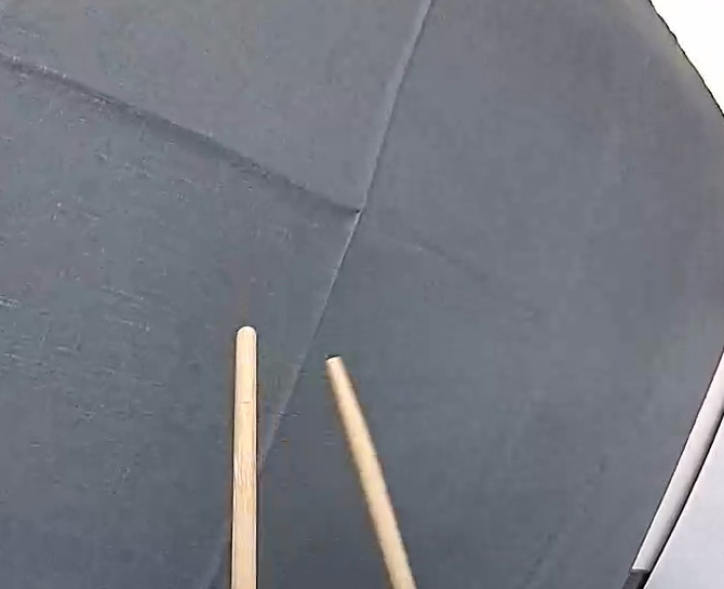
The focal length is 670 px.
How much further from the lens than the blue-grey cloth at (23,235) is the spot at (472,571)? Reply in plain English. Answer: With the blue-grey cloth at (23,235) set to zero depth, the spot at (472,571) sits at 257 mm.
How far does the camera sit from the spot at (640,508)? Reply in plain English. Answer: The spot at (640,508) lies at roughly 693 mm from the camera.
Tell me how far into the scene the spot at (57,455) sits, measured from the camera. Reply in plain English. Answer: From where the picture was taken, the spot at (57,455) is about 277 mm away.
